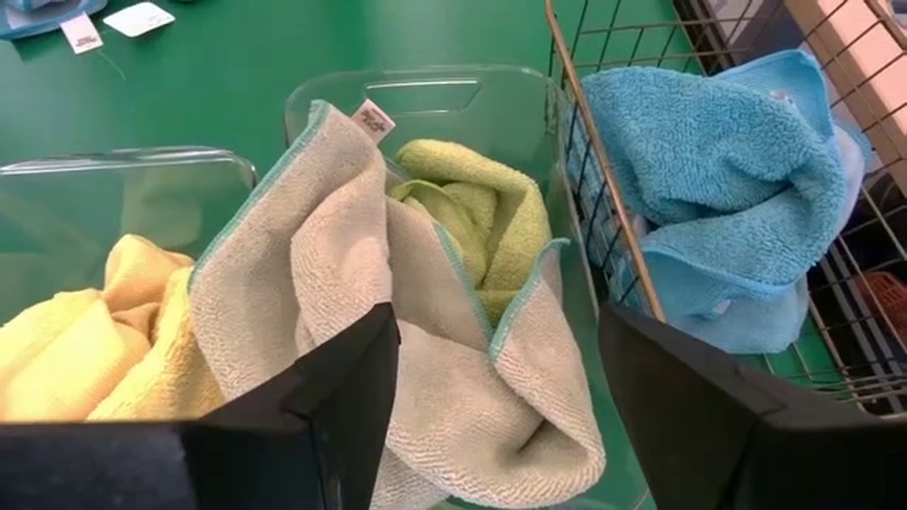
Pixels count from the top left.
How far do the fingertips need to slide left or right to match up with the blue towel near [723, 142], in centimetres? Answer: Right 14.0 centimetres
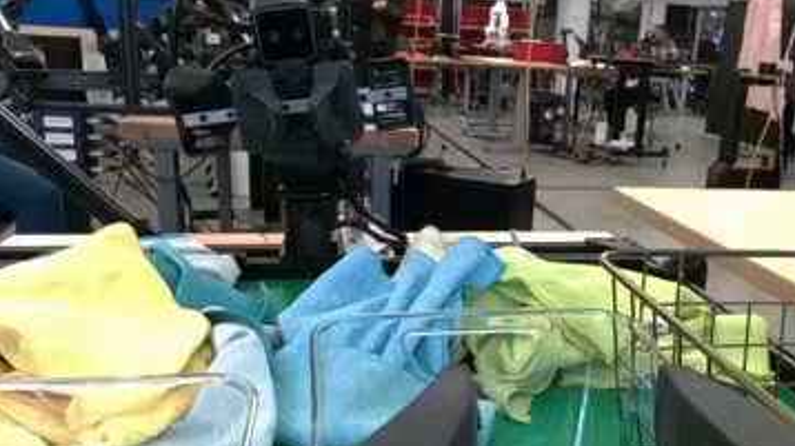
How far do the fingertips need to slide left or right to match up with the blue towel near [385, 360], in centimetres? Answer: Left 8.4 centimetres
